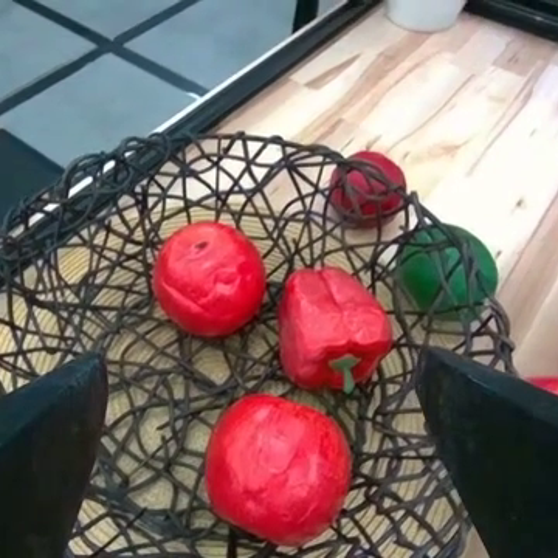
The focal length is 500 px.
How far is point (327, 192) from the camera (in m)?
0.39
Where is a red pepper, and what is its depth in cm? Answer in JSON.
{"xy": [332, 324], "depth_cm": 31.2}
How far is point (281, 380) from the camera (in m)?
0.36
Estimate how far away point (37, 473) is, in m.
0.08
